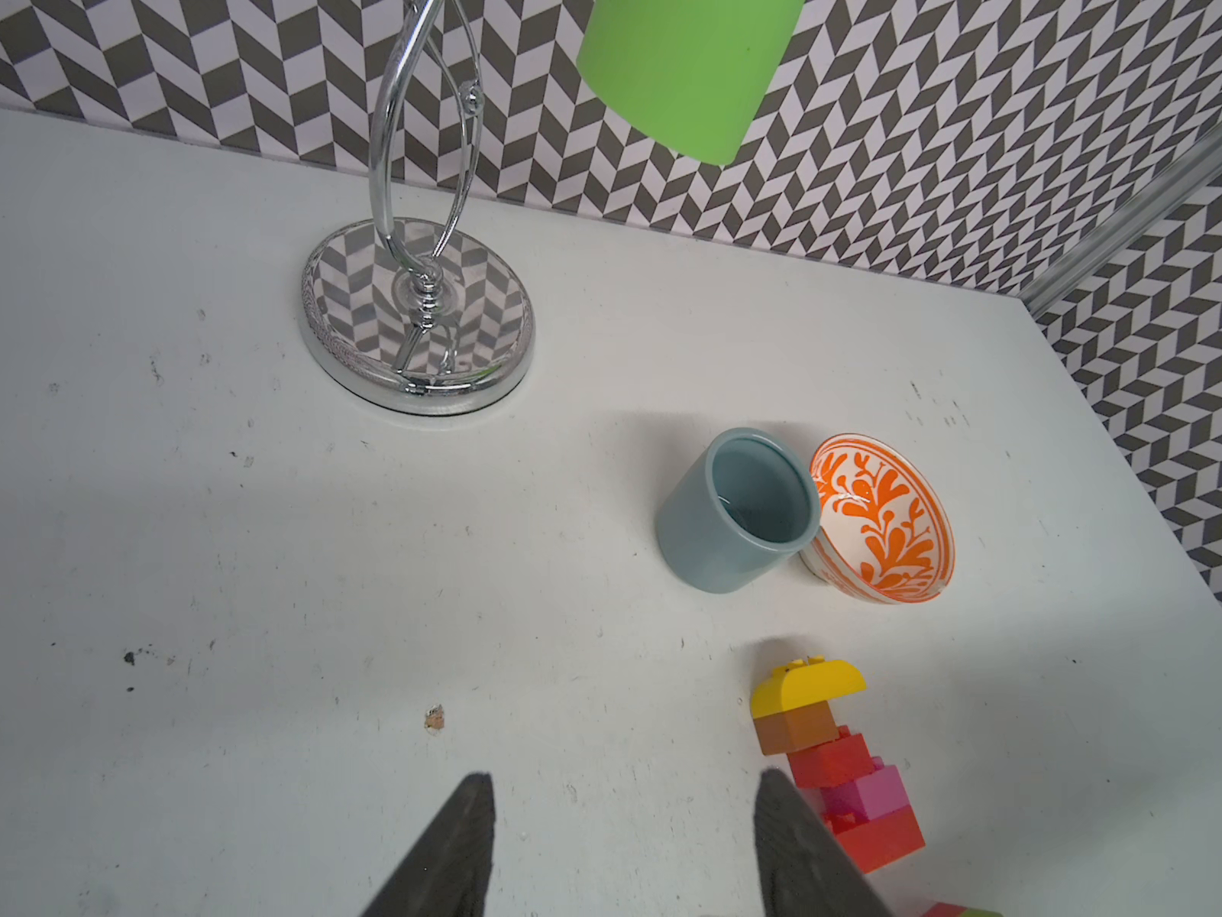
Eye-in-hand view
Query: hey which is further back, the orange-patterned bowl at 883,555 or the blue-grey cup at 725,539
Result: the orange-patterned bowl
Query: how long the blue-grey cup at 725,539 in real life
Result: 9.8 centimeters
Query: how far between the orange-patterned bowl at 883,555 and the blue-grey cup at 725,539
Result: 16.7 centimeters
